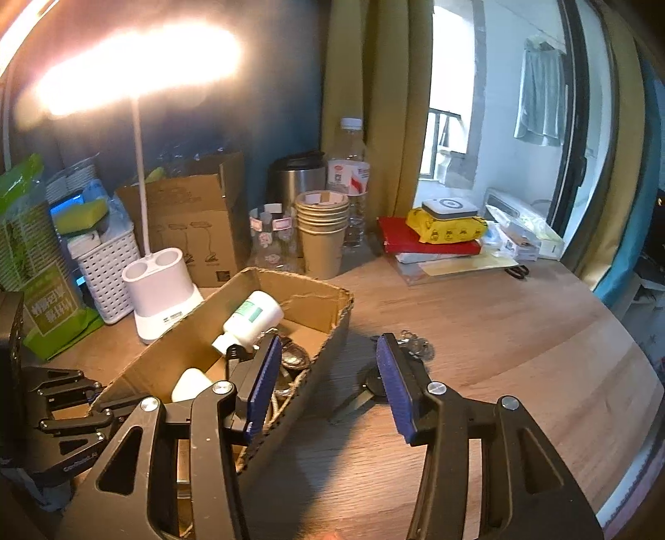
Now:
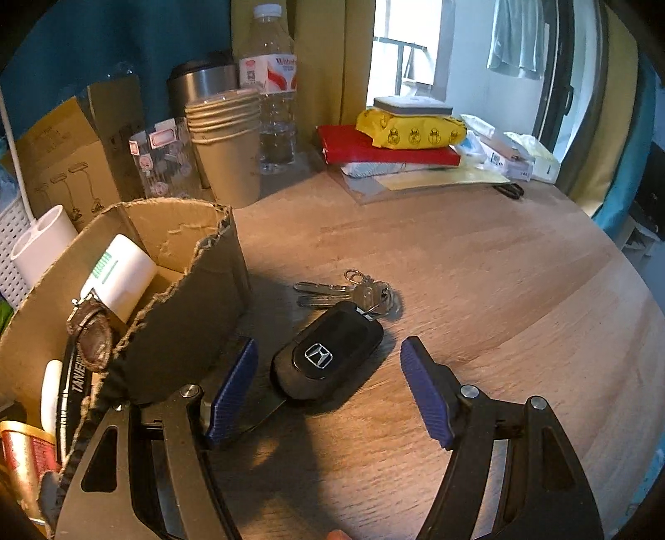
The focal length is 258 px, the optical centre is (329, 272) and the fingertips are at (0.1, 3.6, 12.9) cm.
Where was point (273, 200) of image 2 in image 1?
[348, 277]
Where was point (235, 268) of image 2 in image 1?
[345, 327]
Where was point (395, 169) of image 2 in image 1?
[433, 258]
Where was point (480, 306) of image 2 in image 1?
[484, 354]
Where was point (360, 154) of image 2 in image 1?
[410, 246]
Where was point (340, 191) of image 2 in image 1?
[395, 274]
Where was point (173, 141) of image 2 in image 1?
[289, 227]
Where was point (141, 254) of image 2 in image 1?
[278, 308]
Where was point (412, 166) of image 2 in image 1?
[446, 255]
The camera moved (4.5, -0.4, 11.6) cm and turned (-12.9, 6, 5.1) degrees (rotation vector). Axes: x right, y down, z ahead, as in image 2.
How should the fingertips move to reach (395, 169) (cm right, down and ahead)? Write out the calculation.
Match in image 1: (433, 258)
Lens distortion: too large to triangulate
Depth ≈ 28.5 cm
Right of the camera ≈ 8.0 cm
Down from the camera ≈ -12.3 cm
Offset = (right, down, depth) - fingertips = (8.0, -12.3, 28.5) - (0.1, 3.6, 12.9) = (7.9, -15.9, 15.6) cm
Between the fingers? no
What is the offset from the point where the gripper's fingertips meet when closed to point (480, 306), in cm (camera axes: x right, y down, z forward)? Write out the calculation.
Match in image 1: (484, 354)
Lens distortion: too large to triangulate
Depth ≈ 16.3 cm
Right of the camera ≈ 11.0 cm
Down from the camera ≈ 2.5 cm
Offset = (right, down, depth) - fingertips = (11.0, 2.5, 16.3) - (0.1, 3.6, 12.9) = (10.9, -1.1, 3.4) cm
Between the fingers? no
